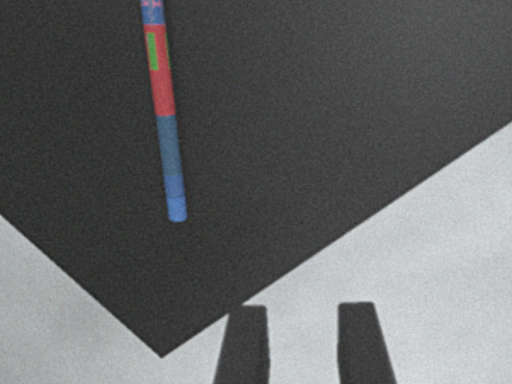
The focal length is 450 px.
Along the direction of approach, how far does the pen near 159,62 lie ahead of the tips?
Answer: 112mm more.
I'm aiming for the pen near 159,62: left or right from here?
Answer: Left, that's it.
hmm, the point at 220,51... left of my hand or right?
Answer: Going by the photo, left.
